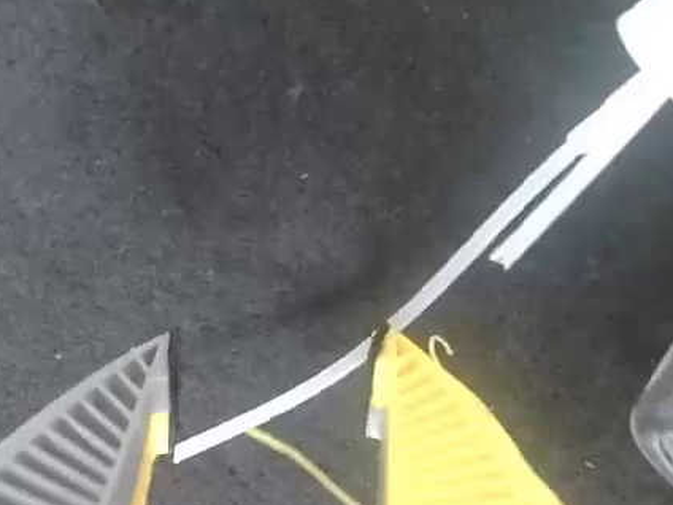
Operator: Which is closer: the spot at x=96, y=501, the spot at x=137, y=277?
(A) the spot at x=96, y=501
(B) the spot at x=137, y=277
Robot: (A) the spot at x=96, y=501
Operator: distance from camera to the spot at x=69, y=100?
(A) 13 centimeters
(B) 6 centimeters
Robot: (A) 13 centimeters
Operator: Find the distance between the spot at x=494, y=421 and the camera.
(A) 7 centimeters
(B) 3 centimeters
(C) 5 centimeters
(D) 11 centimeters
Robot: (D) 11 centimeters
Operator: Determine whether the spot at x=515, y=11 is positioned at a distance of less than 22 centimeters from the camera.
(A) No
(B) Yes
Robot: (B) Yes
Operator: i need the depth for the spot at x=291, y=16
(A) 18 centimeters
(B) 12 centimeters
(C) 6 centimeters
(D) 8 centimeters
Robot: (B) 12 centimeters
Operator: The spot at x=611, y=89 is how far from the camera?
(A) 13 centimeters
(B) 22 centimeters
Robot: (A) 13 centimeters
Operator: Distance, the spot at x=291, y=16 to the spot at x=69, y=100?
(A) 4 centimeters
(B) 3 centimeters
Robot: (A) 4 centimeters
